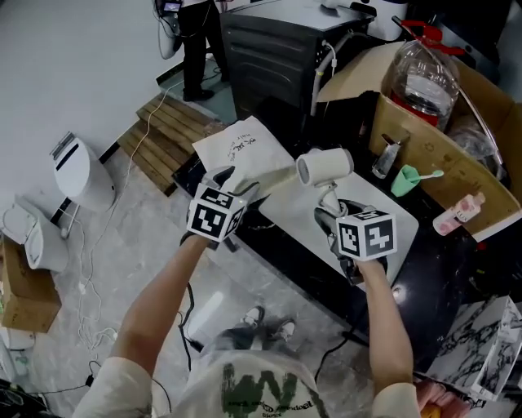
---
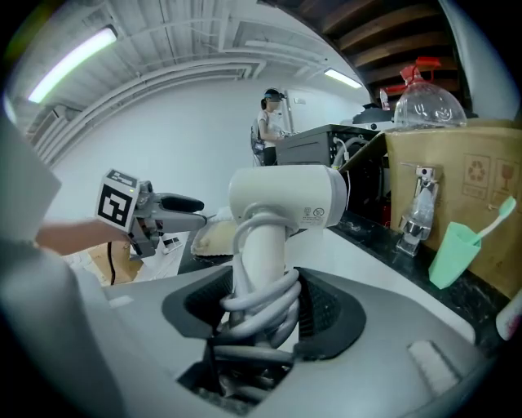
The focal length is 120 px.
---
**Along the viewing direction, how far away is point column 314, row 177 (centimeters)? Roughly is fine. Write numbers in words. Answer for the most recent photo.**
Eleven centimetres.

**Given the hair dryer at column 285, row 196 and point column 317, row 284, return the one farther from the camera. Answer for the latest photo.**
The hair dryer at column 285, row 196.

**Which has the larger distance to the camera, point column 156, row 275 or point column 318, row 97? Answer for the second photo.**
Point column 318, row 97.

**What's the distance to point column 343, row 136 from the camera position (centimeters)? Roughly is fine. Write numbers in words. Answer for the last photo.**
Forty-five centimetres.

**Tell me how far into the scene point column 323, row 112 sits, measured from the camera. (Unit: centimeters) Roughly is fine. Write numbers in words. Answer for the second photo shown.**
Two hundred fifteen centimetres.

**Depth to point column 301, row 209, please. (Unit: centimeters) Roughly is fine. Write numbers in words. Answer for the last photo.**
Eleven centimetres.

